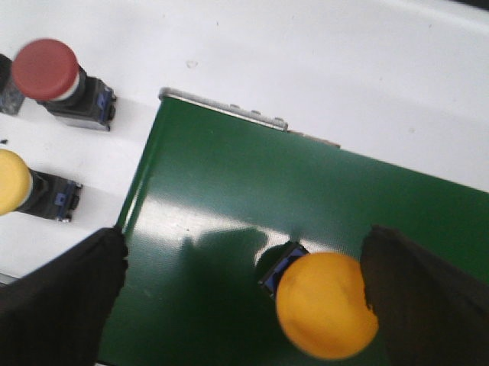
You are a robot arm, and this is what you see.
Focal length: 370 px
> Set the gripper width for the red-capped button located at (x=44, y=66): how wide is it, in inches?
1.5 in
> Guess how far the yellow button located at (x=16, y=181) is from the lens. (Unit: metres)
0.216 m
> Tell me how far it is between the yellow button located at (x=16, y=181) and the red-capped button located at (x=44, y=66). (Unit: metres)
0.071 m
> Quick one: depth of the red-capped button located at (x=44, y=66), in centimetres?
22.9 cm
